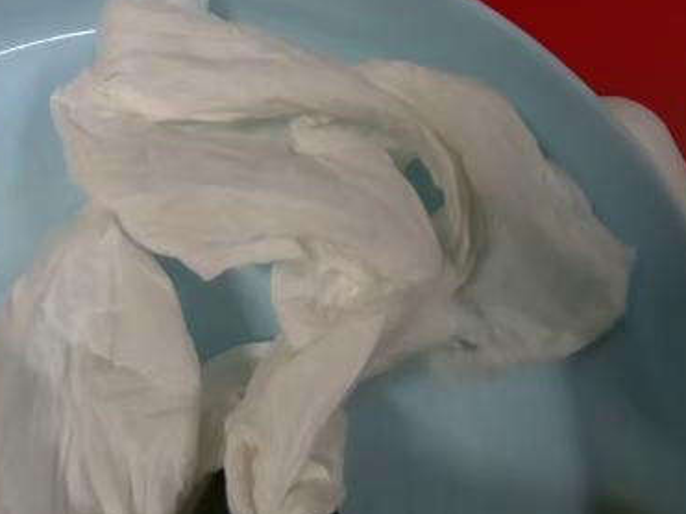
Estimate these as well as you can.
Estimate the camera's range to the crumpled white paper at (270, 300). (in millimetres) 103
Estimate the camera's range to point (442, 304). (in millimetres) 100
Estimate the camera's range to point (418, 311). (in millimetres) 98
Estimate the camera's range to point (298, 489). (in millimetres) 77
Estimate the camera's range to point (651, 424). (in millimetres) 102
